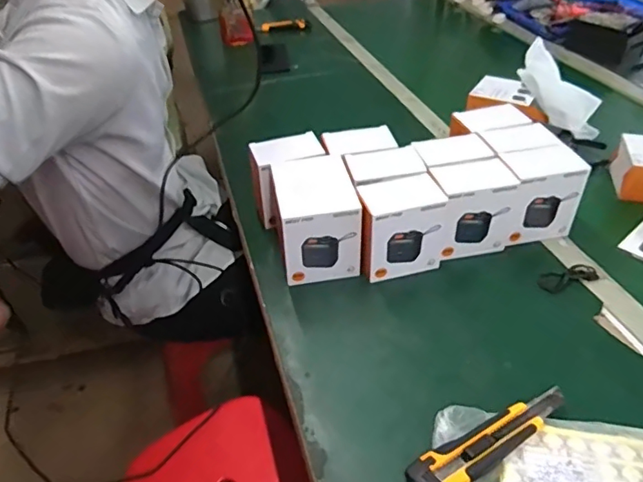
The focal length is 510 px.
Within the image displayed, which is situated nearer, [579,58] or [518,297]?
[518,297]

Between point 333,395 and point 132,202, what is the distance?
474mm

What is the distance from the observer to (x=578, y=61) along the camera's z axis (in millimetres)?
1277

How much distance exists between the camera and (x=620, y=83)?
1199 millimetres

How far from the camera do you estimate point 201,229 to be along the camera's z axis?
0.964 m

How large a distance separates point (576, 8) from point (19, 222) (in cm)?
147.7

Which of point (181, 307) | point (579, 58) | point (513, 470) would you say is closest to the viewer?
point (513, 470)

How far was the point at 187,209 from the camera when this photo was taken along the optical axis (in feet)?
3.136

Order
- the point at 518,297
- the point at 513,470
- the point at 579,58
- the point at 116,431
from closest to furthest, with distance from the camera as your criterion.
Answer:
the point at 513,470 < the point at 518,297 < the point at 579,58 < the point at 116,431

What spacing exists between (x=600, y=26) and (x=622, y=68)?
114 millimetres

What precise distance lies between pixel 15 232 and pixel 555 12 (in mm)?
1465

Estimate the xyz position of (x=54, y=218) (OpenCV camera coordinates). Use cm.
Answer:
(-39.9, -3.4, 75.4)

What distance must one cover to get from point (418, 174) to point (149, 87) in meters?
0.395

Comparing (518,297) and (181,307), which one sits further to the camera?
(181,307)

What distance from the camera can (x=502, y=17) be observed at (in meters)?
1.496

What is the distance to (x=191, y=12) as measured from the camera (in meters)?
1.657

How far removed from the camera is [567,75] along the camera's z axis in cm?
129.4

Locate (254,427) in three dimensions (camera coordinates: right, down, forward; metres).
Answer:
(-0.109, 0.303, 0.831)

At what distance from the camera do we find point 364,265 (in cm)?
66.7

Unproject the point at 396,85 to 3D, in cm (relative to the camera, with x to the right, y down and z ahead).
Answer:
(17.0, -35.5, 117.8)

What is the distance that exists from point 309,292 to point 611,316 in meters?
0.364

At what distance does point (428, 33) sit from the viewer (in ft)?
6.388

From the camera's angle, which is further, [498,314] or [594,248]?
[594,248]
